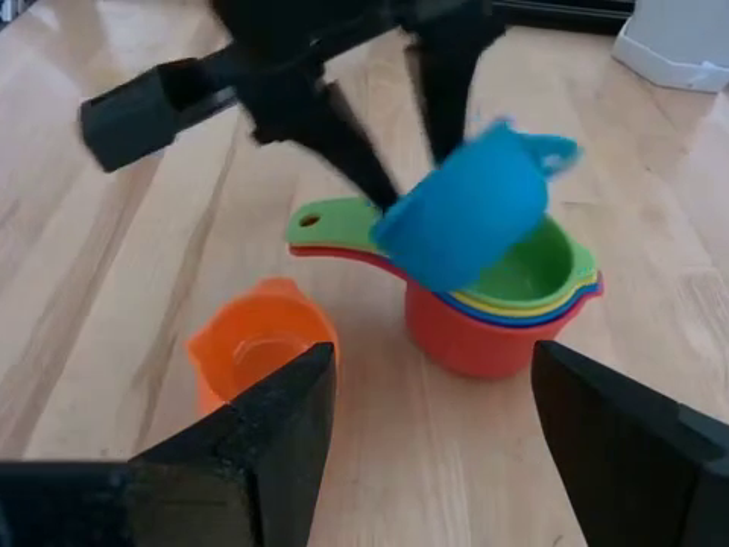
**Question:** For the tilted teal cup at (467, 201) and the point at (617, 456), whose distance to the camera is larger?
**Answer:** the tilted teal cup at (467, 201)

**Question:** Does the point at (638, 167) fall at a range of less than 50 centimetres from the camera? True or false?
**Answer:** true

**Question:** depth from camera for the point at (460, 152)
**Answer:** ~15.4 centimetres

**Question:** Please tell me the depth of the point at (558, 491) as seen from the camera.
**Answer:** ~21.0 centimetres

